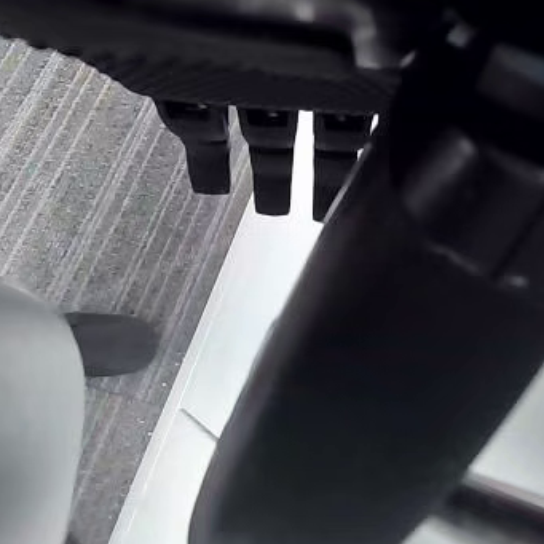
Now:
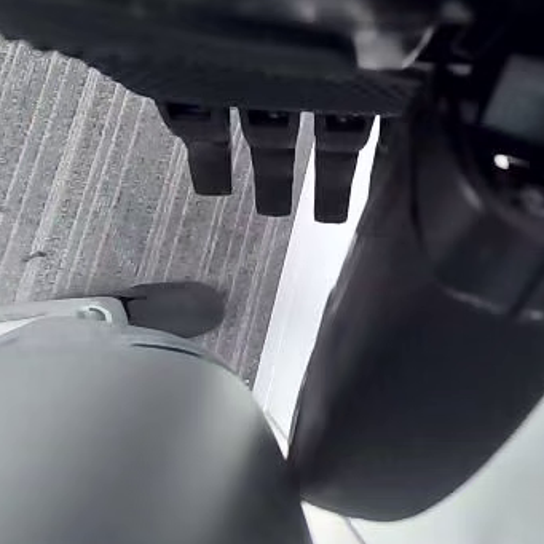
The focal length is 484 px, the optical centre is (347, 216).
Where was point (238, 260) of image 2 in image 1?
[174, 259]
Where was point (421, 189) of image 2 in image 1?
on the gripper
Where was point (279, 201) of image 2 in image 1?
on the gripper
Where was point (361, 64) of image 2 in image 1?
on the gripper
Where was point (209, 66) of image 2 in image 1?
on the gripper
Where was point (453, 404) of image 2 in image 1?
on the gripper
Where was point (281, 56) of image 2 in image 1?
on the gripper
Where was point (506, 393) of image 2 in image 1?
on the gripper
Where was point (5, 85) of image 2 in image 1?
out of view
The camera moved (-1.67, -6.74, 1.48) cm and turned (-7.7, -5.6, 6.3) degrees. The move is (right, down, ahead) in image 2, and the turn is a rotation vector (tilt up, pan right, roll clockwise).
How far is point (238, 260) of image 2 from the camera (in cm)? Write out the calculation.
In image 1: (174, 259)
Lens distortion: small
Corrected for the turn = (174, 259) rotated by (7.7, 5.6, -6.3) degrees = (228, 209)
Shift in y = 209 - 260 = -51 px
Pixels from centre = 209 - 216 = -7 px
Depth = (focal length · move down - pixels from centre · move ahead) / shift = (484 · (-6.74) - (-7) · 1.48) / (-51) = (-3262.16 - (-10.36)) / (-51) = -3251.8 / (-51) = 63.8 cm
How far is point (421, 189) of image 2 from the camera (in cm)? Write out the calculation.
In image 1: it moves with the camera, so can't triangulate
Depth by eye ≈ 6.1 cm
